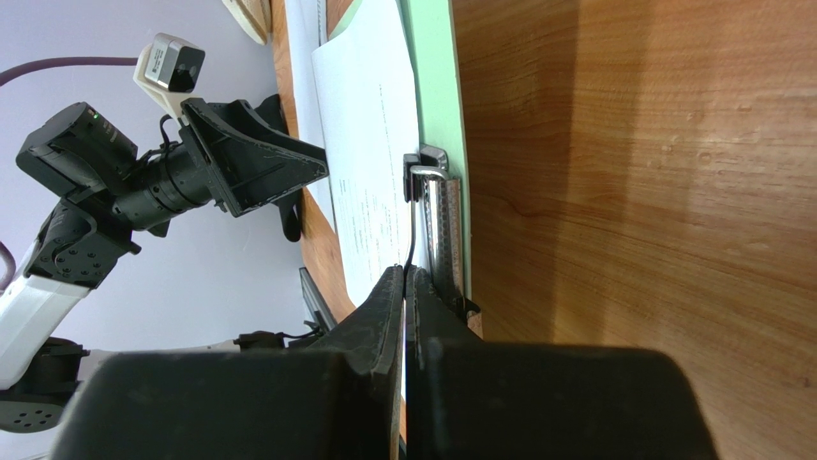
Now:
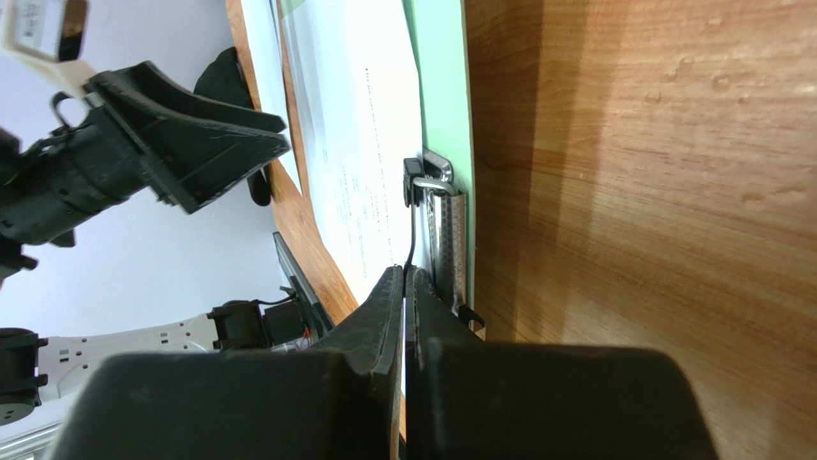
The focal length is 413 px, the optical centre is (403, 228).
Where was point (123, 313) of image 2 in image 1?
[152, 338]
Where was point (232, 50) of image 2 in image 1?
[276, 97]
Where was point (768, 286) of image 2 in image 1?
[748, 317]
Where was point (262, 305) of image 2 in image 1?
[286, 338]
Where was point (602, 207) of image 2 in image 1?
[616, 251]
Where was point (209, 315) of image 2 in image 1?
[235, 341]
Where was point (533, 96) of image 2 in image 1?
[559, 158]
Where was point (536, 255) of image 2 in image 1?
[559, 292]
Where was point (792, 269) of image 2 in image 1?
[764, 303]
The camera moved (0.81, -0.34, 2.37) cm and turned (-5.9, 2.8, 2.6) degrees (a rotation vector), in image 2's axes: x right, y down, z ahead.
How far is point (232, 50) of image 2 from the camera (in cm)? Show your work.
Match in image 1: (276, 97)
Lens distortion: small
Corrected for the turn = (276, 97) rotated by (5.9, -2.8, -2.6) degrees = (241, 53)
Shift in x = 241 − 232 = 9 px, too small to triangulate
Depth by eye ≈ 73.6 cm
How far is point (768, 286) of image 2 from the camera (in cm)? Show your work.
Match in image 1: (748, 317)
Lens distortion: small
Corrected for the turn = (748, 317) rotated by (5.9, -2.8, -2.6) degrees = (713, 256)
Shift in x = 713 − 768 = -55 px
Pixels from centre = 713 − 403 = 310 px
Depth = (focal length × move right − pixels from centre × move ahead) / shift = (413 × 0.81 − 310 × 2.37) / (-55) = (334.53 − 734.7) / (-55) = -400.17 / (-55) = 7.3 cm
